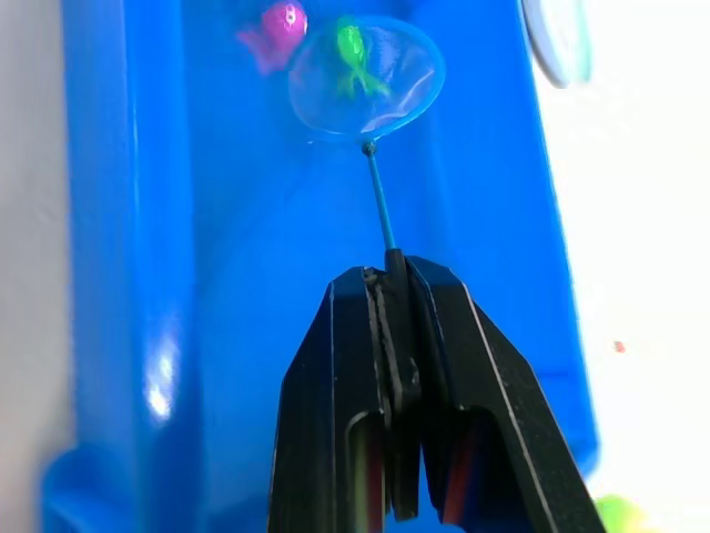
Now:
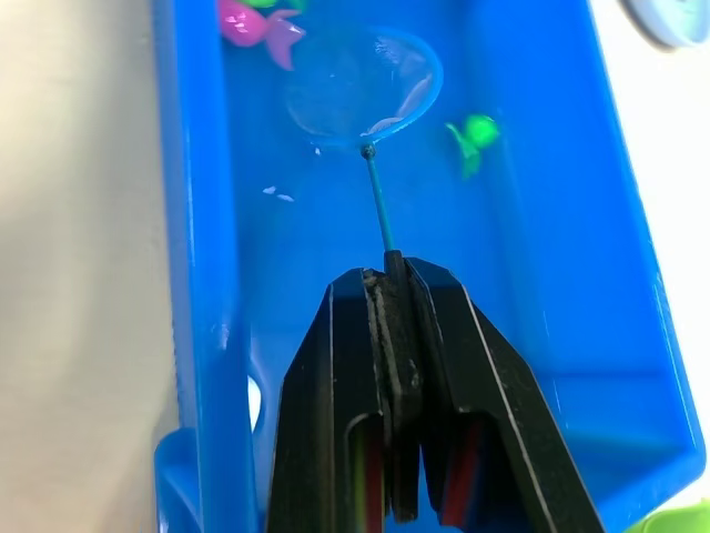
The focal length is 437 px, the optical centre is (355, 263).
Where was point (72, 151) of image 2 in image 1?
out of view
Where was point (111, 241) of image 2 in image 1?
out of view
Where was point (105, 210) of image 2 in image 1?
out of view
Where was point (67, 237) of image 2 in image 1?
out of view
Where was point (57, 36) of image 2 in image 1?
out of view
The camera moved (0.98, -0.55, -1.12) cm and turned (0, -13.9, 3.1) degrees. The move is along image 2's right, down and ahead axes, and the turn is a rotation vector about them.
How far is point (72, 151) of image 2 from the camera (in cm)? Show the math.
Same point in image 1: out of view, so can't triangulate
Estimated depth ≈ 15.6 cm
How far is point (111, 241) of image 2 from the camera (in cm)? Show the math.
Same point in image 1: out of view, so can't triangulate
Estimated depth ≈ 15.6 cm
